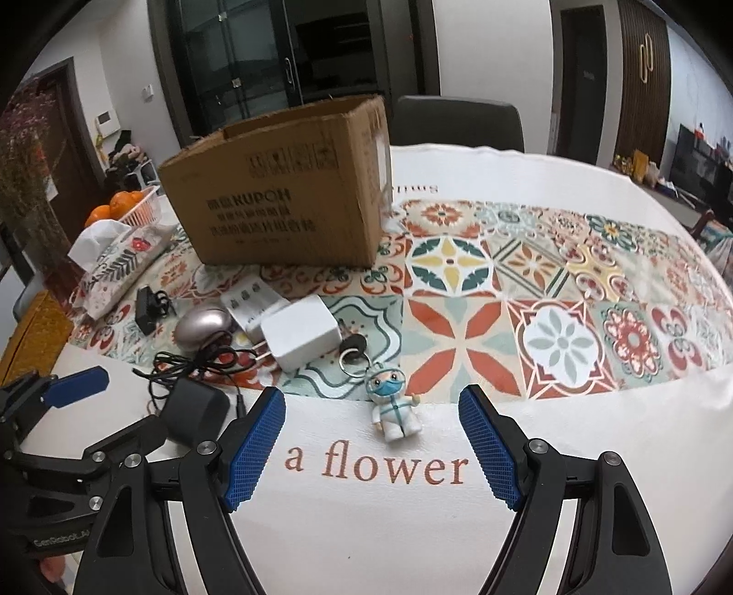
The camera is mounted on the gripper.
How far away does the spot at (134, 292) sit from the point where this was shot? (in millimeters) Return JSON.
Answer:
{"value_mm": 322}
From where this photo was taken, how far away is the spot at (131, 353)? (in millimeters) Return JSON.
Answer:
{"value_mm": 239}
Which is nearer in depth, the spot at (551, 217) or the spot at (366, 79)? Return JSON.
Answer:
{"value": "spot at (551, 217)"}
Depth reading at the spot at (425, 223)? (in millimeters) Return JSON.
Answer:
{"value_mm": 322}
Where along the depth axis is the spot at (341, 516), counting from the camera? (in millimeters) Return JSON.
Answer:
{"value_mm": 136}
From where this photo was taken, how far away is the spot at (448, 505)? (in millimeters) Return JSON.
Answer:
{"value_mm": 133}
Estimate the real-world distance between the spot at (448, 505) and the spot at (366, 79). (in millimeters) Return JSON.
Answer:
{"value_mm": 3214}
